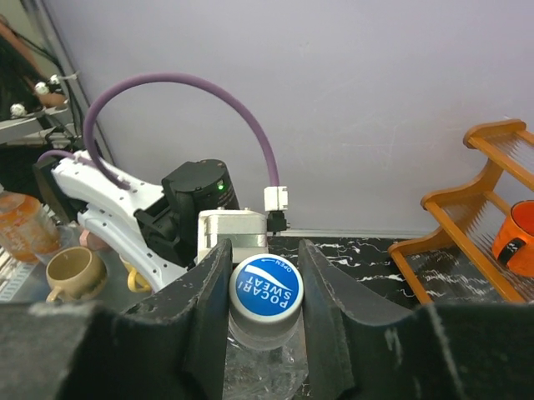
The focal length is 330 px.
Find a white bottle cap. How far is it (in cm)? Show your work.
Pixel: (265, 282)
Edge pixels: (265, 349), (267, 254)
Span in pixels = √((267 - 265)² + (349 - 254)²) = 95 px
True span ≈ 3.6 cm
Depth = focal length · true span / span in pixels = 330 · 3.6 / 95 = 12.5 cm
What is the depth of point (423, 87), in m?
0.592
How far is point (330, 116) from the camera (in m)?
0.646
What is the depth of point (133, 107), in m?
0.669
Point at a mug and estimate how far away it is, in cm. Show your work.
Pixel: (512, 249)
Edge pixels: (512, 206), (512, 271)
Span in pixels = 271 - 206 = 65 px
True span ≈ 9.6 cm
Depth = focal length · true span / span in pixels = 330 · 9.6 / 65 = 48.7 cm
